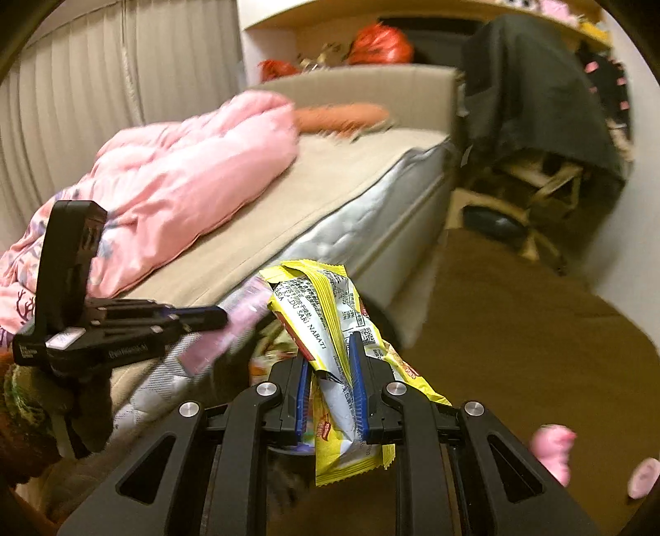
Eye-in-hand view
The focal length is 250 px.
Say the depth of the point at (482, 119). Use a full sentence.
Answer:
The distance from the camera to the point at (482, 119) is 66.4 cm.
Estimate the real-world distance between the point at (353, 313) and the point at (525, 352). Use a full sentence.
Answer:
A straight line from the point at (353, 313) to the point at (525, 352) would be 21.9 cm long.
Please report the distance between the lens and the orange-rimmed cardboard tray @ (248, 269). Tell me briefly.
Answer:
I can't see the orange-rimmed cardboard tray here.
